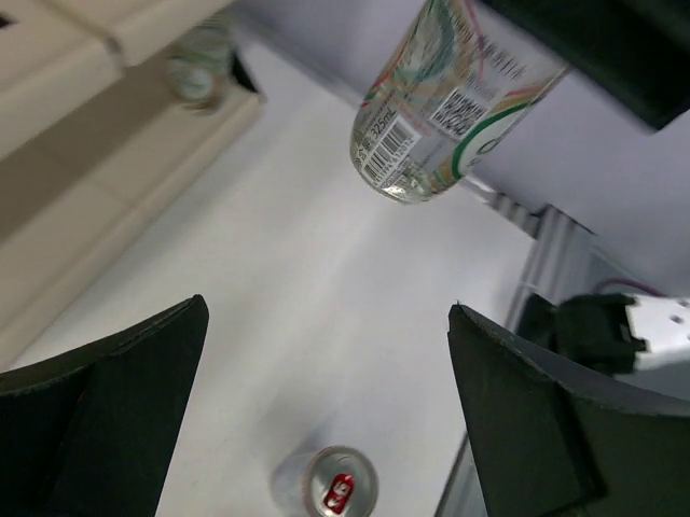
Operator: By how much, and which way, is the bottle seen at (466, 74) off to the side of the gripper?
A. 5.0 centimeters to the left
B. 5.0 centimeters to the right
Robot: B.
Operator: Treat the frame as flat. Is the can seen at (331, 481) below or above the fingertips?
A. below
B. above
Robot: A.
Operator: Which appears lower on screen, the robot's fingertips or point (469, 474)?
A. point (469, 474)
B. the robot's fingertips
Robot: A.
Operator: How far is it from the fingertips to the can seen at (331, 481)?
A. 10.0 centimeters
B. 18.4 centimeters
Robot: B.
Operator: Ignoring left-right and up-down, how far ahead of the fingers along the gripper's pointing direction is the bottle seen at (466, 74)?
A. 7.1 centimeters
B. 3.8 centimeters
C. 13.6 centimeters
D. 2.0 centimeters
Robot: A.
